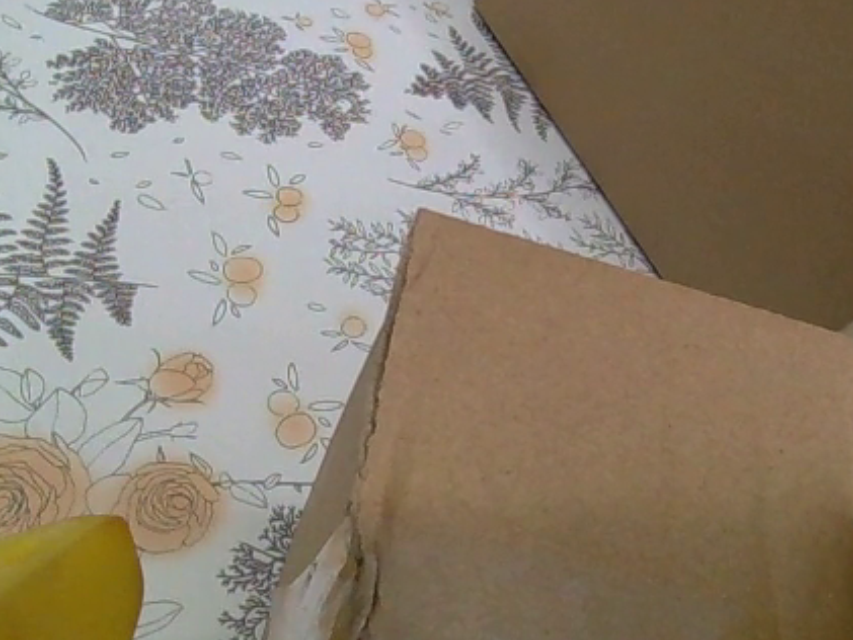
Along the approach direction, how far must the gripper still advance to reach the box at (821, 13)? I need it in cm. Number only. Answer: 17.5
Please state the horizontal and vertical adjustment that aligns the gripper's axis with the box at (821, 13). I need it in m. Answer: right by 0.095 and up by 0.035
